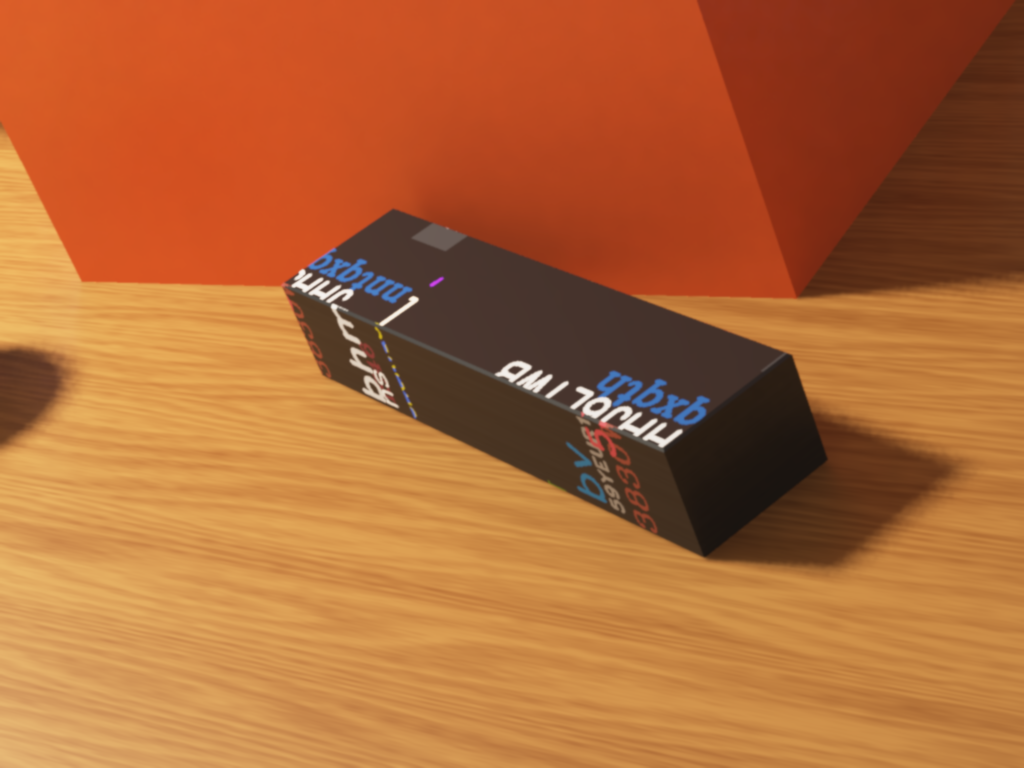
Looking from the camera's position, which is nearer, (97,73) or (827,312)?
(827,312)

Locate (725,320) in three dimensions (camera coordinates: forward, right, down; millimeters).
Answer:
(773, 64, -19)

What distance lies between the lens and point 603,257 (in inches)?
31.50

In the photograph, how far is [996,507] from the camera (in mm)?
655

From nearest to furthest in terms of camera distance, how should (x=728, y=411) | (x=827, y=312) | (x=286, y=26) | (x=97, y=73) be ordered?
(x=728, y=411), (x=827, y=312), (x=286, y=26), (x=97, y=73)

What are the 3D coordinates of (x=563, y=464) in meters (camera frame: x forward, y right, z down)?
(0.715, 0.014, 0.022)

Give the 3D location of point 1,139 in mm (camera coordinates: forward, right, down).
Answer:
(1088, -214, -103)

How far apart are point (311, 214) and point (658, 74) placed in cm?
16.2

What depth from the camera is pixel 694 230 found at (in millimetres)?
773

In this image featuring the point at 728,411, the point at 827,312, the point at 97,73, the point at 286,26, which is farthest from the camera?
the point at 97,73

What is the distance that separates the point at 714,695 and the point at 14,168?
521 millimetres

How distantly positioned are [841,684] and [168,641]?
209 mm

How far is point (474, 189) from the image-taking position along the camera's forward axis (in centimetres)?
81.1

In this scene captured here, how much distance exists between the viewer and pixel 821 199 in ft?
2.56

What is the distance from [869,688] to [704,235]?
198mm

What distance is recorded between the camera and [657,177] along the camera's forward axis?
767 mm

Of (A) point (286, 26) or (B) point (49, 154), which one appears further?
(B) point (49, 154)

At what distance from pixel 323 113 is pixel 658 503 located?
8.28 inches

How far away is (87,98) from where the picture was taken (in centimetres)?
88.0

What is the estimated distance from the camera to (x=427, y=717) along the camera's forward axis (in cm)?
66.3

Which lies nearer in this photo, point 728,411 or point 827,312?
point 728,411

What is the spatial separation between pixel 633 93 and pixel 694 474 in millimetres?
137

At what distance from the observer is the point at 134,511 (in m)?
0.80
